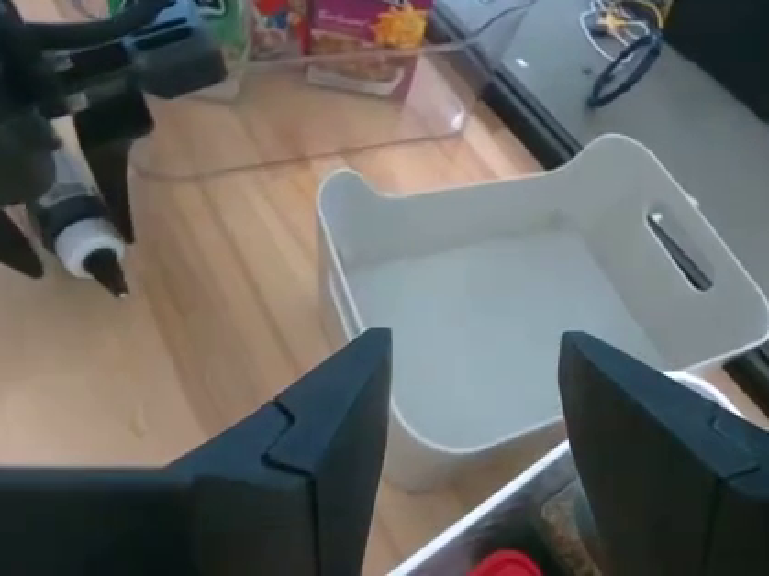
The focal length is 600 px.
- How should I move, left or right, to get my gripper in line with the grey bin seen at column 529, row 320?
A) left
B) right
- B) right
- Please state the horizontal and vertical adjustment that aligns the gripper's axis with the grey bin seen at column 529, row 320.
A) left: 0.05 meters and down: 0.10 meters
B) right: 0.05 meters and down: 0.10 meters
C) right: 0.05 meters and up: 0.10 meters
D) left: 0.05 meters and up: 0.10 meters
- B) right: 0.05 meters and down: 0.10 meters
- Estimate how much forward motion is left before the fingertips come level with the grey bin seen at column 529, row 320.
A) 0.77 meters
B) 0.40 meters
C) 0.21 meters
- C) 0.21 meters
